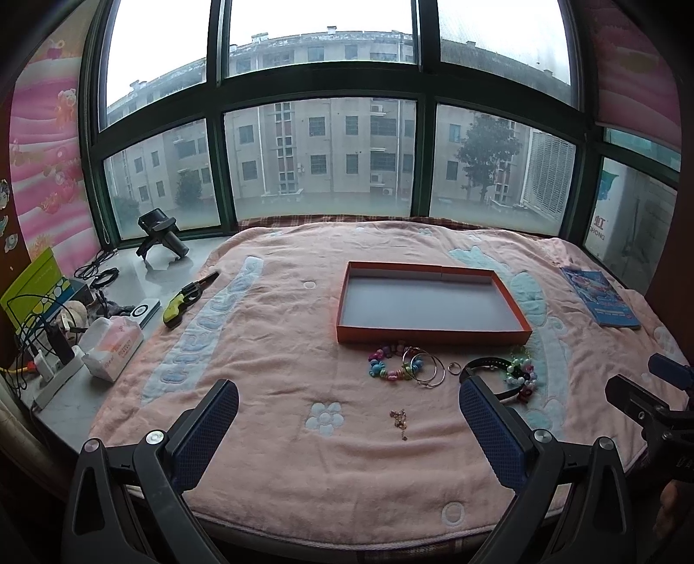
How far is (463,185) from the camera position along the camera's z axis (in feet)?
2.34

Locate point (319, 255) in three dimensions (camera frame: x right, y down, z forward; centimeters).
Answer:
(-6.4, -10.1, 59.9)

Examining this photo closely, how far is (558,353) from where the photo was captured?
0.33 metres

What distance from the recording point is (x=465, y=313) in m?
0.42

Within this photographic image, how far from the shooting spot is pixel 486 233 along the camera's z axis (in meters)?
0.72

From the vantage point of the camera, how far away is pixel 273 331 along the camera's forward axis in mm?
393

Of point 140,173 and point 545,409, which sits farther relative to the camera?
point 140,173

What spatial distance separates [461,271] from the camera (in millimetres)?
496

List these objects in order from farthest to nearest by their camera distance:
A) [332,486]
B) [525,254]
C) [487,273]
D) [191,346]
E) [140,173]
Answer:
[140,173]
[525,254]
[487,273]
[191,346]
[332,486]

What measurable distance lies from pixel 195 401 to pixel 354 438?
20.2 centimetres

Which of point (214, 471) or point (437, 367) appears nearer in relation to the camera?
point (214, 471)

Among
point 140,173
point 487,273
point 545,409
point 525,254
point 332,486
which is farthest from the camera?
point 140,173

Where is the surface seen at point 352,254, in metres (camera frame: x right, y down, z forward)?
(0.012, -0.103, 0.602)

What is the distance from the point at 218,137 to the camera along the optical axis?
0.61m

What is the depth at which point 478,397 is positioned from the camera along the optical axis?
91mm

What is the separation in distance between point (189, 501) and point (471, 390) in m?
0.28

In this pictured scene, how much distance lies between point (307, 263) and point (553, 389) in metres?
0.52

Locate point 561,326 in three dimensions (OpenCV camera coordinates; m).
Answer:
(0.403, 0.049, 0.382)

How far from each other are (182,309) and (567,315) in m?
0.77

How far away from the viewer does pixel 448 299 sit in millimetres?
452

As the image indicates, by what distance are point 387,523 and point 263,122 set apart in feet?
2.90

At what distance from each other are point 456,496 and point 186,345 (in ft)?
1.39
